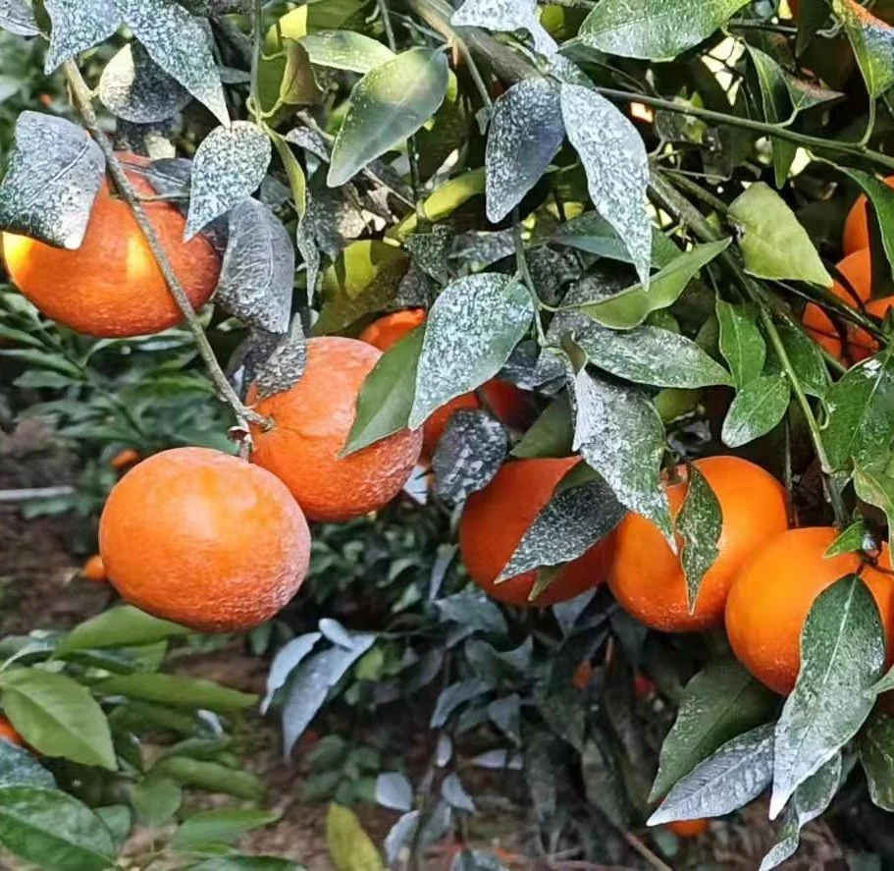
how long is the white-dusted leaf near 828,684 actually, not in the image
Measure in inches.
=> It's about 3in long.
I'm curious how long the stem attached to fruit near 156,248 is. Measure in inches.
=> Around 6in long.
Please work out how wide the orange fruit near 203,540 is. Measure in inches.
=> My estimate is 3in.
If I drew a straight line from the white-dusted leaf near 828,684 to the stem attached to fruit near 156,248, how long would it be (inches)?
=> I'd say 11in.
